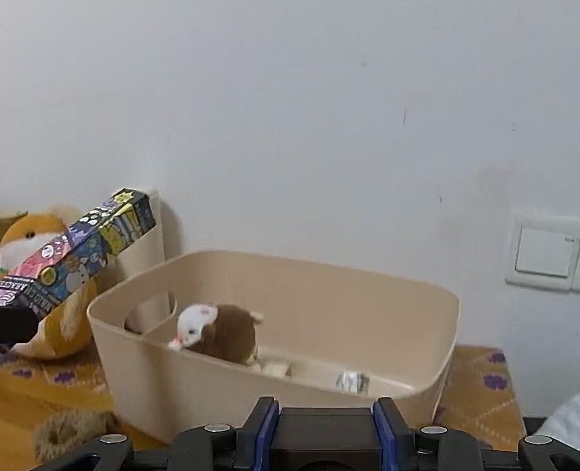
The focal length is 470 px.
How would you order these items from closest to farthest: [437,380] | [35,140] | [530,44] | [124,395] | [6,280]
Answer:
[6,280] < [437,380] < [124,395] < [530,44] < [35,140]

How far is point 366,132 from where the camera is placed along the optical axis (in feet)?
1.73

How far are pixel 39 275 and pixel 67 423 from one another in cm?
21.7

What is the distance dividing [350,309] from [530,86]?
32.4 cm

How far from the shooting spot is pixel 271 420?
0.11 meters

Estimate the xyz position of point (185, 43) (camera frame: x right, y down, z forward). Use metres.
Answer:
(-0.131, -0.239, 0.546)

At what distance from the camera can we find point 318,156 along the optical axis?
54.8cm

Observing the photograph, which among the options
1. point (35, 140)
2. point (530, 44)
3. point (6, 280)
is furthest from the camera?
point (35, 140)

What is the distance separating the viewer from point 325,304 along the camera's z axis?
494 mm

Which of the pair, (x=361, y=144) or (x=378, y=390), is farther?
(x=361, y=144)

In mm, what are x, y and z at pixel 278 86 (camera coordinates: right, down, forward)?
(-16, -174, 536)

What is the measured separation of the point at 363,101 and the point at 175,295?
29.9cm

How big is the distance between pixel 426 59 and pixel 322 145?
0.15m

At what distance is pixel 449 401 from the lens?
447 mm

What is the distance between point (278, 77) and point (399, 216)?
8.47 inches

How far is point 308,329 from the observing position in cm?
50.9

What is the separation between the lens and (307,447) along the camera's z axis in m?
0.10

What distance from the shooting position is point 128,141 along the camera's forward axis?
1.963 feet

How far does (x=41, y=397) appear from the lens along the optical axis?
1.469 feet

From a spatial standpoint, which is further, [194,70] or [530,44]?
[194,70]

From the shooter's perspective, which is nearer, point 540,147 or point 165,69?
point 540,147

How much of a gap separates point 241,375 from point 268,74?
368 mm

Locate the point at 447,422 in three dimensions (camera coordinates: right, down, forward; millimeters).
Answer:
(150, 177, 411)
